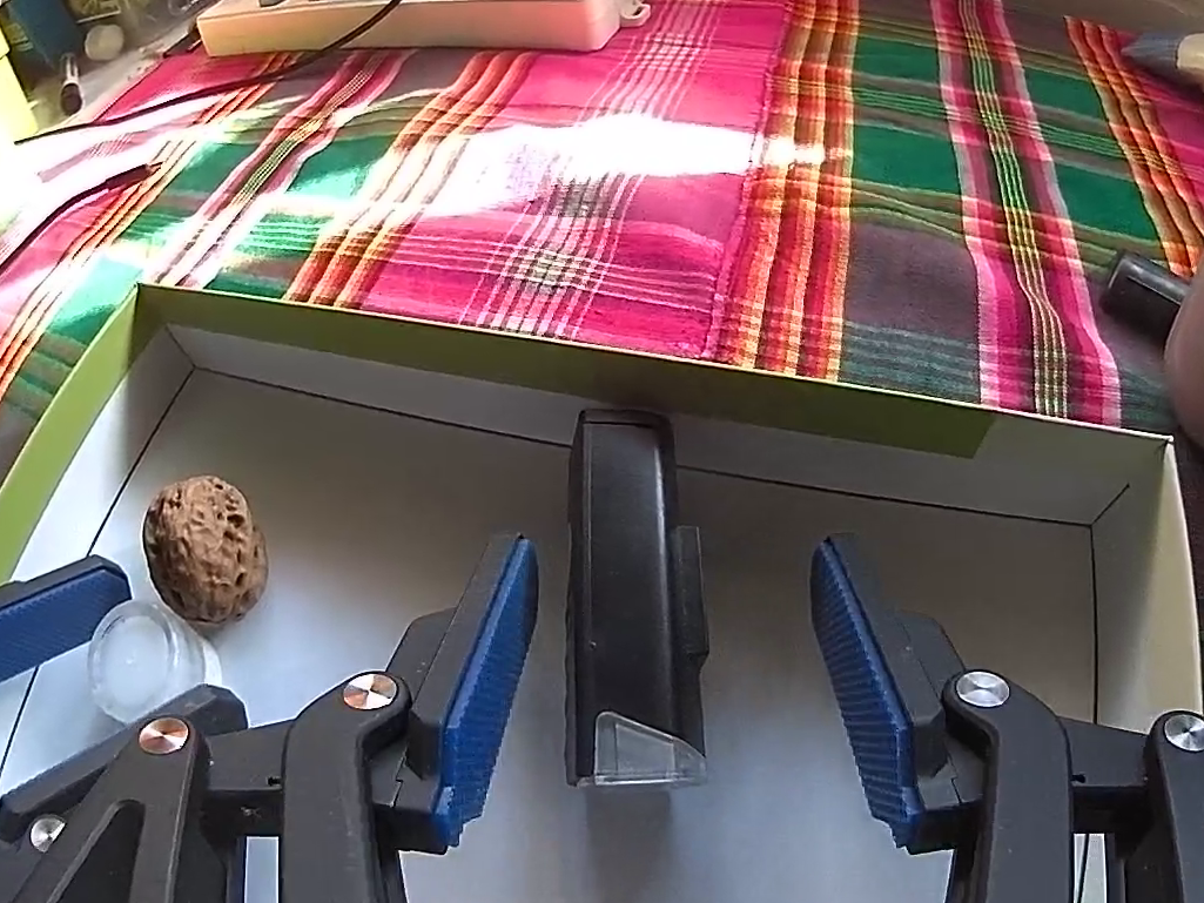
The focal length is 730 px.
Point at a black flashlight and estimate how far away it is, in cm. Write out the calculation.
Position in the image: (632, 605)
Endpoints: (566, 598), (701, 600)
Apparent size = sqrt((701 - 566)^2 + (600 - 598)^2) = 135 px
True size ≈ 2.2 cm
Distance = focal length * true size / apparent size = 730 * 2.2 / 135 = 11.9 cm
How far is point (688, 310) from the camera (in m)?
0.184
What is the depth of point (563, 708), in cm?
12.2
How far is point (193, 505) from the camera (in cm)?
11.9
